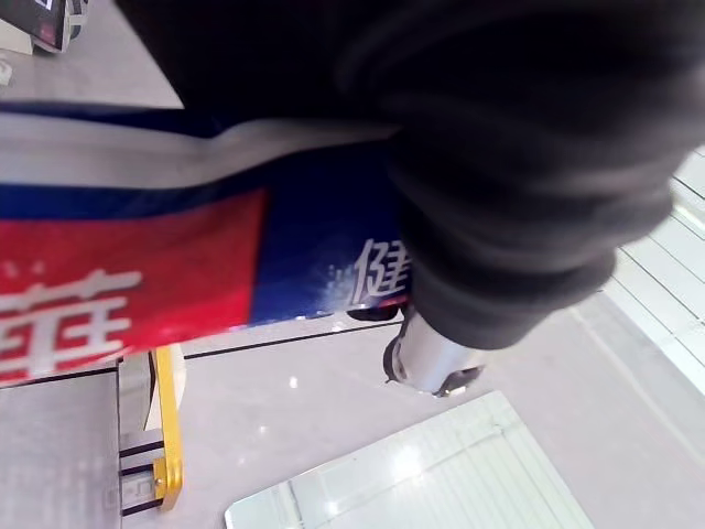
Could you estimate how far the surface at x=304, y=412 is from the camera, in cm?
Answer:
48.8 centimetres
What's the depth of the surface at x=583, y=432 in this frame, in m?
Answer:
0.710 metres
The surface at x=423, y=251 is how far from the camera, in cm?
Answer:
7.4 centimetres
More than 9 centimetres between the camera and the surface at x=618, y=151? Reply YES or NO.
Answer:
NO
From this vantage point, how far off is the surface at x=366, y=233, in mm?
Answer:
81 millimetres
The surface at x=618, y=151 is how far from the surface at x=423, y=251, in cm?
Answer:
3.7 centimetres
